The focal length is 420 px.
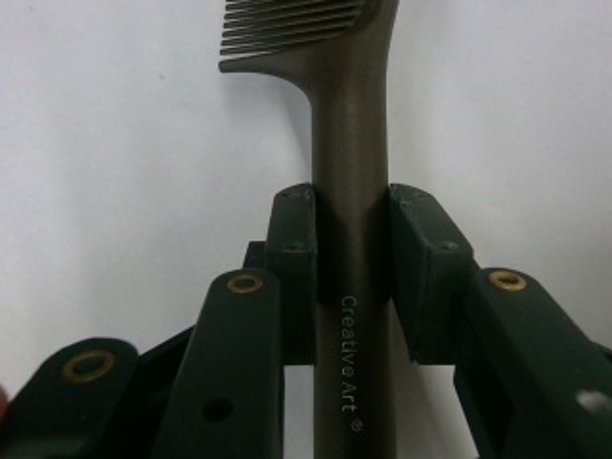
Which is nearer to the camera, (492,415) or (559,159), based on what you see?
(492,415)

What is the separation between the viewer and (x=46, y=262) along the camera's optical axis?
0.128 meters

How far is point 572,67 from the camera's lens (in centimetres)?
12.8

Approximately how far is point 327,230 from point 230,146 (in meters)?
0.054

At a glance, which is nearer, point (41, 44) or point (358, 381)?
point (358, 381)

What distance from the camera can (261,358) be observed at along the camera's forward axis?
0.184ft

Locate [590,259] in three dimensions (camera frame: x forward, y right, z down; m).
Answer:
(0.117, 0.082, 0.009)

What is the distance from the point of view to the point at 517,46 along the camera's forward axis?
131mm

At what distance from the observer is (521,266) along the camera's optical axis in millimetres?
117

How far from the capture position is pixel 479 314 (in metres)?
0.067

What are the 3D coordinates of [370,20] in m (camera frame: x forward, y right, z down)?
(0.095, 0.015, -0.048)

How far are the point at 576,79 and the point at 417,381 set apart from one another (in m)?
0.106

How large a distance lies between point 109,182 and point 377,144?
0.085 metres

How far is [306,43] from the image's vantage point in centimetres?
9.7

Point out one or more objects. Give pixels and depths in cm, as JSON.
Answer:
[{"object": "comb handle", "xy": [350, 144], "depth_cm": 9.6}]

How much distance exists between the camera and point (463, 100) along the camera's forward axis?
0.422 feet

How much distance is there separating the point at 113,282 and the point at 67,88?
0.067 meters

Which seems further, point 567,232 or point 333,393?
point 567,232
